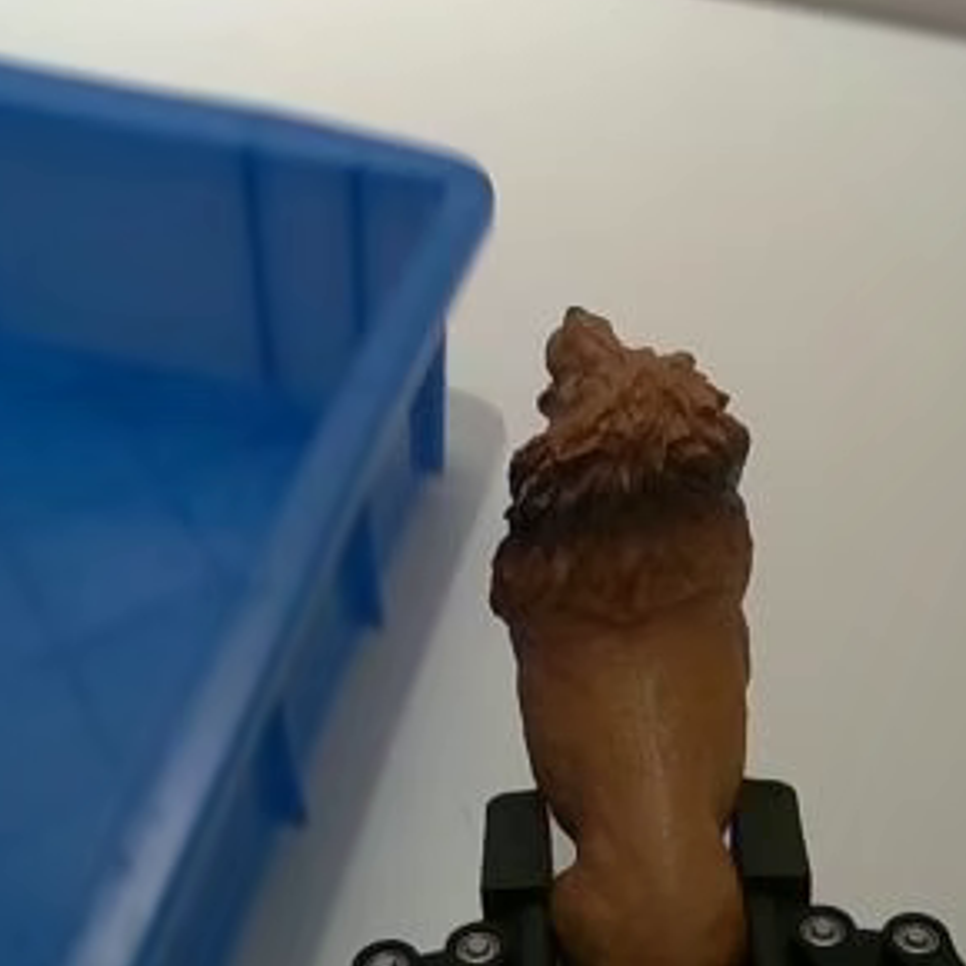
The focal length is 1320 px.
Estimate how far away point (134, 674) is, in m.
0.262
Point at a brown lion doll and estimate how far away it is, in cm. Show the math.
Pixel: (627, 611)
Opposite edges: (521, 702), (747, 702)
Size in pixels = 747 - 521 = 226 px
True size: about 2.8 cm
Depth = focal length * true size / size in pixels = 1320 * 2.8 / 226 = 16.4 cm
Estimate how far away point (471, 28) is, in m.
0.445
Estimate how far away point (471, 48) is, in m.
0.437
